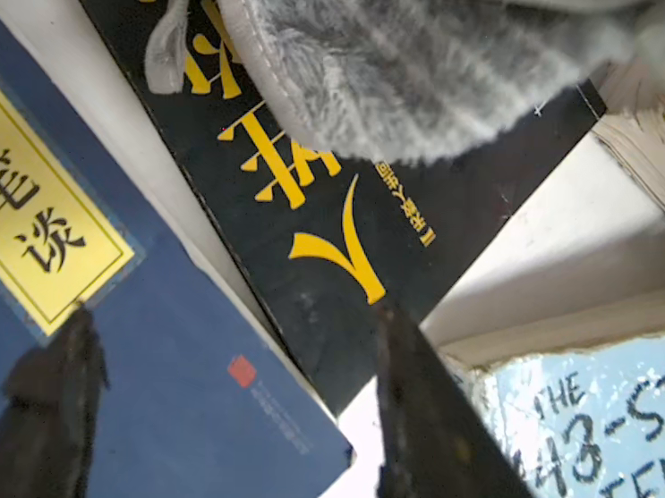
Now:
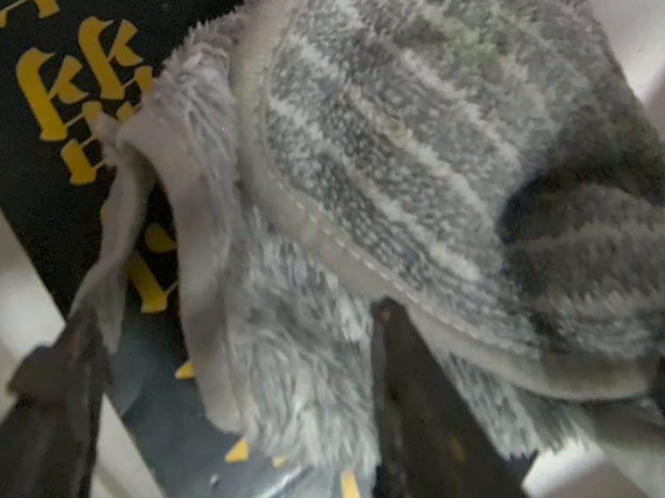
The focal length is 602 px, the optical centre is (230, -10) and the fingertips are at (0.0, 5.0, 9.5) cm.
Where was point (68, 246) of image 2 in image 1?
[138, 41]
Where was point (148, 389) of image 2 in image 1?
[197, 146]
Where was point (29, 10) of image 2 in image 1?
out of view
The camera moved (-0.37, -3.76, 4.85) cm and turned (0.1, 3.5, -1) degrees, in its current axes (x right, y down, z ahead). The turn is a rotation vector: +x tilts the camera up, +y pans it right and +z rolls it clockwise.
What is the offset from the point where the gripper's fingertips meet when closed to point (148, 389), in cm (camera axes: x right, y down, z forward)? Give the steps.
Match in image 1: (197, 146)
Lens distortion: small
Without the rotation = (197, 146) rotated by (-0.1, -3.5, 1) degrees = (157, 147)
Parallax in y = 147 − 389 = -242 px
Pixels from centre = 147 − (-10) = 157 px
Depth = (focal length × move down − pixels from centre × move ahead) ÷ parallax = (602 × (-3.76) − 157 × 4.85) ÷ (-242) = (-2263.52 − 761.45) ÷ (-242) = -3024.97 ÷ (-242) = 12.5 cm
Right of the camera ≈ -1.7 cm
Down from the camera ≈ 7.8 cm
From the fingertips = (right, down, depth) − fingertips = (-1.7, 7.8, 12.5) − (0.0, 5.0, 9.5) = (-1.7, 2.8, 3.0) cm
Is that point where the fingertips would close? no
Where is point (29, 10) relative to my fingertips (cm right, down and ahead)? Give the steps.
Match in image 1: out of view, so can't triangulate
Depth by eye ≈ 14.1 cm
Right of the camera = (x − centre x) × depth ÷ focal length = (29 − 230) × 14.1 ÷ 602 = -4.7 cm
Down from the camera = (y − centre y) × depth ÷ focal length = (10 − (-10)) × 14.1 ÷ 602 = 0.5 cm
From the fingertips = (right, down, depth) − fingertips = (-4.7, 0.5, 14.1) − (0.0, 5.0, 9.5) = (-4.7, -4.5, 4.6) cm
Is that point where the fingertips would close? no
